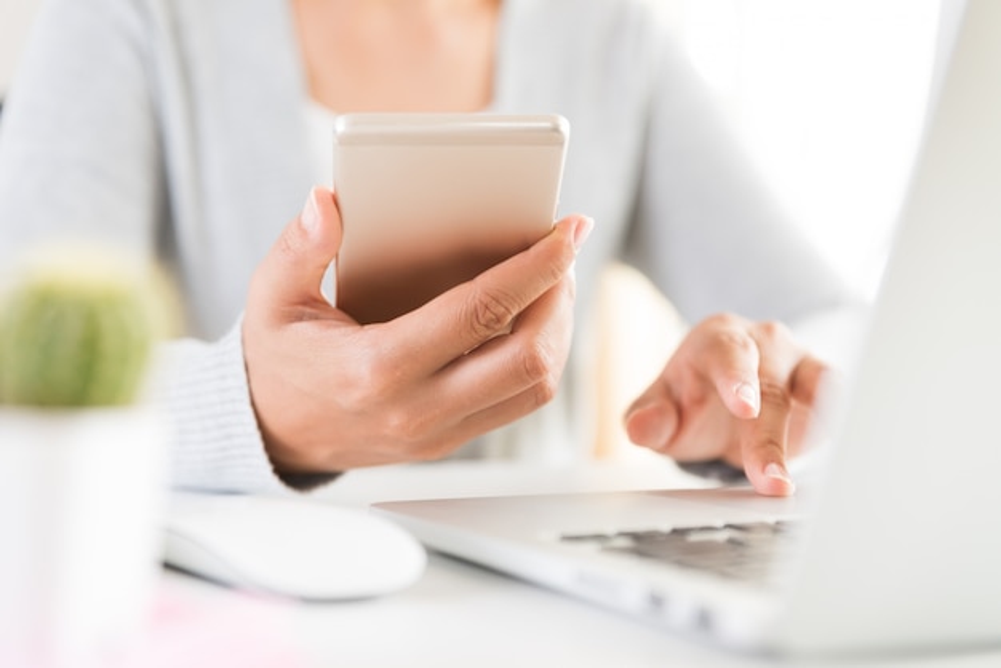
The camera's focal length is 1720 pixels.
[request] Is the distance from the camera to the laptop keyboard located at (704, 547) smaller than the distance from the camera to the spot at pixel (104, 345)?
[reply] No.
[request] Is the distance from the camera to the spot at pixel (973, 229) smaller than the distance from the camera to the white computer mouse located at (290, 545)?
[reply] Yes.
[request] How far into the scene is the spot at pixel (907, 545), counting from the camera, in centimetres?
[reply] Close to 49.3 cm.
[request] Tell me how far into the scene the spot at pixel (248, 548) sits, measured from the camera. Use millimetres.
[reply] The depth is 573 mm.
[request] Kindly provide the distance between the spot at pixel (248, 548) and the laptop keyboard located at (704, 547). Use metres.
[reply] Somewhere around 0.152 m.
